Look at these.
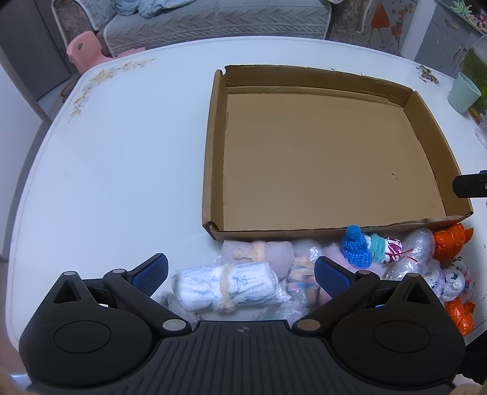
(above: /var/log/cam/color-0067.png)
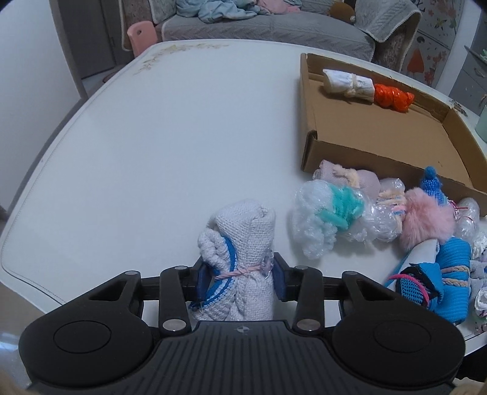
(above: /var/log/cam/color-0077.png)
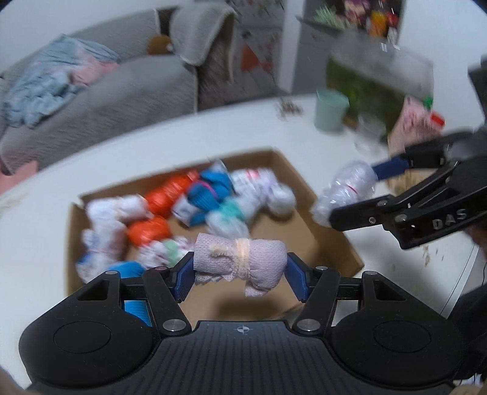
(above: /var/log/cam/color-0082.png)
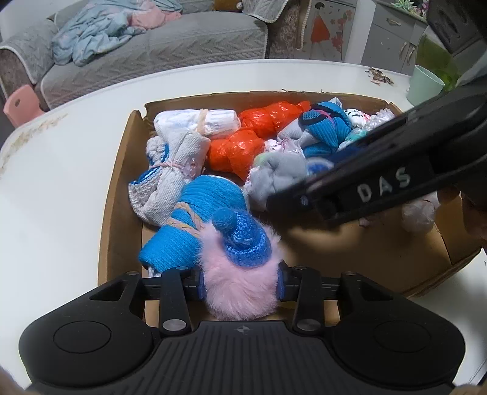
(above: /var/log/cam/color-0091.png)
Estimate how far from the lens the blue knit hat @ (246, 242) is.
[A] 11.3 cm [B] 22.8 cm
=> A
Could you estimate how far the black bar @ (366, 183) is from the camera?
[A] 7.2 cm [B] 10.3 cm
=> A
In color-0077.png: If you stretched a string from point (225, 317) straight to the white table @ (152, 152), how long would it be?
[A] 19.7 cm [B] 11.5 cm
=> A
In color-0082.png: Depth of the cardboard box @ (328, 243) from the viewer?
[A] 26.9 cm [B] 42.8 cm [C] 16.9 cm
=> A
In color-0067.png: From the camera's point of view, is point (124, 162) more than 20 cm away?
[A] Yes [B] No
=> A
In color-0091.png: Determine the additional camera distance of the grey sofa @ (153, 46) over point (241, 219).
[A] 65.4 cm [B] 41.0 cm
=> A
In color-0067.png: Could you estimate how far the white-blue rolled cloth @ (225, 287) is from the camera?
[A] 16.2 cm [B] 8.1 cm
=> A
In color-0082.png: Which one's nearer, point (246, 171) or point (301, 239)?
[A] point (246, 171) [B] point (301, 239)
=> B
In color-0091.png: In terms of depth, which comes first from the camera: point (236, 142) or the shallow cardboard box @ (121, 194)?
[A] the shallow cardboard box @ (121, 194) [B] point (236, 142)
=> A
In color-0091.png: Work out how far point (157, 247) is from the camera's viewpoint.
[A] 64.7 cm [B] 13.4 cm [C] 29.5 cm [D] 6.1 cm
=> B
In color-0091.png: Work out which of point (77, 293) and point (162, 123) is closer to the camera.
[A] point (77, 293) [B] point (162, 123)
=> A
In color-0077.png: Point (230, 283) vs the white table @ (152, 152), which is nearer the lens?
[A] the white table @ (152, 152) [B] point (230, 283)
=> B
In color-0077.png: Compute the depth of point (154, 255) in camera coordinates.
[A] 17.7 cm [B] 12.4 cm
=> A
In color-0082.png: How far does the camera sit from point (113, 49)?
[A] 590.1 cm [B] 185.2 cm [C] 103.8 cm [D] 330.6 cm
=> C
